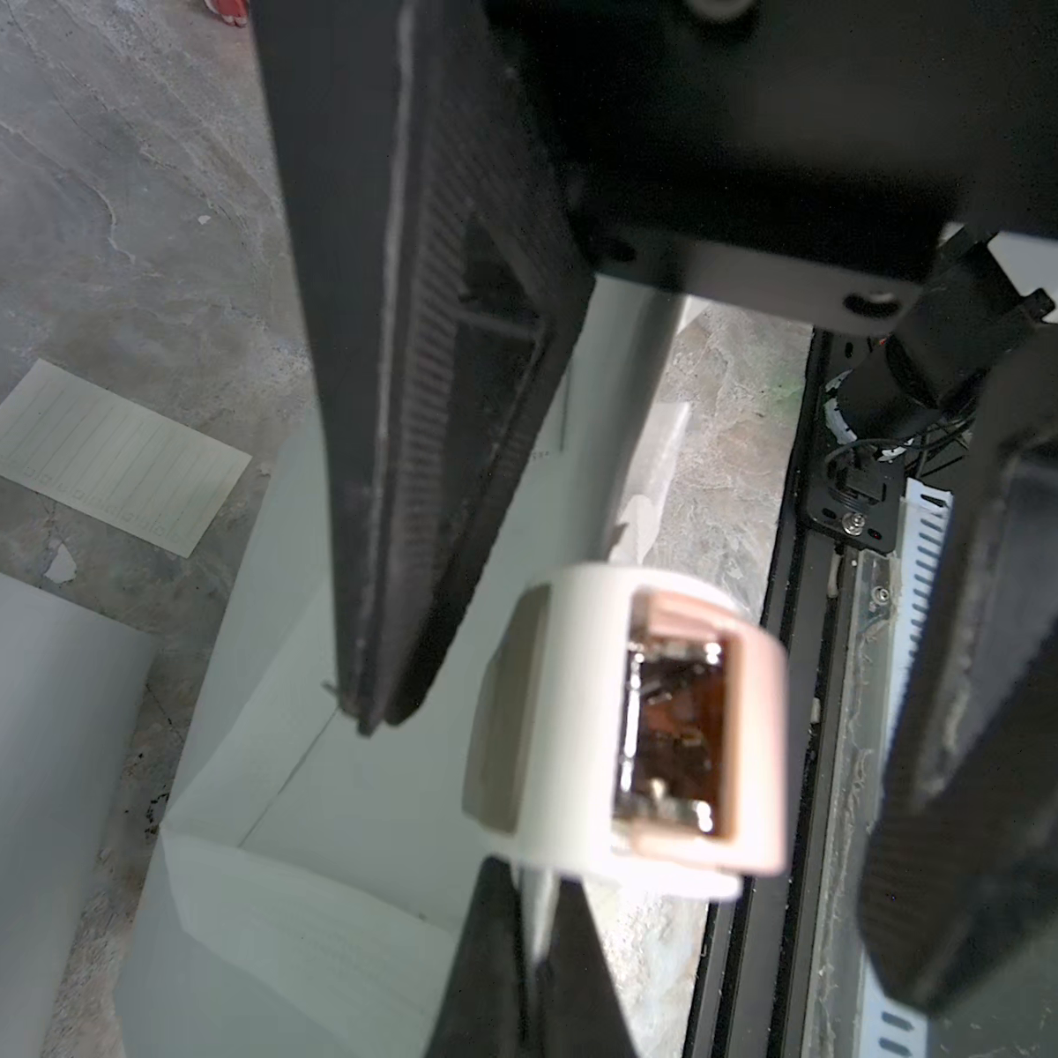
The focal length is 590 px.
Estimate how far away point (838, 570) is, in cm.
40.7
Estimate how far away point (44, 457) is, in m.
0.34
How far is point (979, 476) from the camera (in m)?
0.08
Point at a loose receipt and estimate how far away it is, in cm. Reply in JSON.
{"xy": [107, 455], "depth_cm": 34.7}
